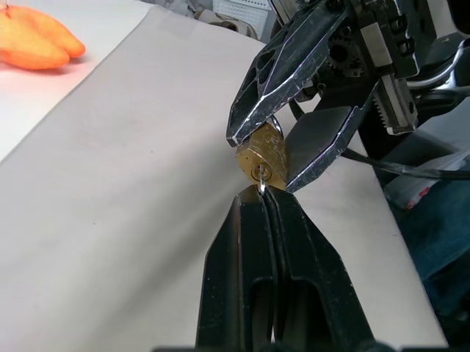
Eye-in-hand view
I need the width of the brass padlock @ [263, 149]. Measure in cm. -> The brass padlock @ [263, 149] is approximately 2.2cm in width.
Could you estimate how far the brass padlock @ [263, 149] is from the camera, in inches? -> The camera sees the brass padlock @ [263, 149] at a depth of 4.0in.
